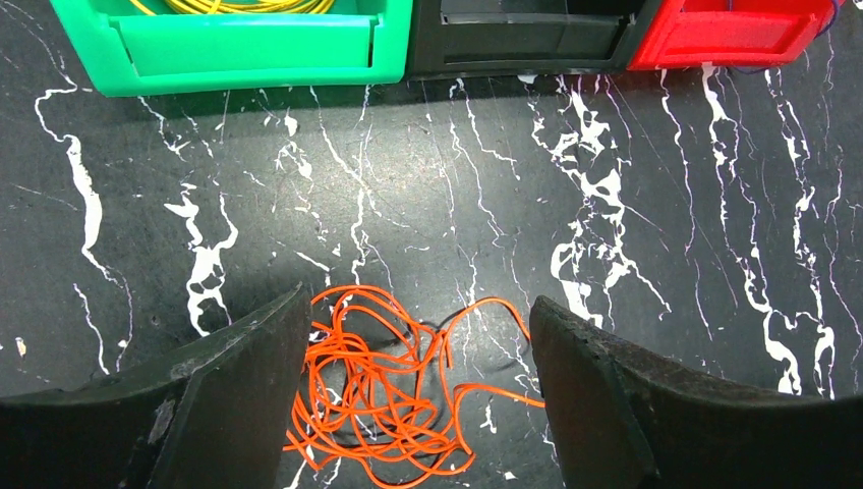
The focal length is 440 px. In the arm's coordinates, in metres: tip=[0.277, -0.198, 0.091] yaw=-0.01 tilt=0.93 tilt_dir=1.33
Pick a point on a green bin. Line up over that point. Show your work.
Green bin: at (166, 53)
Where the gripper would land: (376, 287)
Gap right in the image ~ -0.085 m
Gap up in the image ~ 0.089 m
Image right, in the arm's axes = (cos(yaw), sin(yaw)) = (cos(-0.01), sin(-0.01)) = (1.000, -0.010)
Image up, in the arm's axes = (-sin(yaw), cos(yaw)) = (0.010, 1.000)
Move = gap right * image right + gap up * image up = -0.085 * (1.000, -0.010) + 0.089 * (0.010, 1.000) = (-0.084, 0.090) m
Target = tip + move = (0.277, -0.198) + (-0.084, 0.090) = (0.193, -0.108) m
Distance to move = sqrt((-0.084)**2 + 0.090**2) = 0.123 m
Lined up before the move (within 0.02 m)? 0.123 >= 0.02, so no
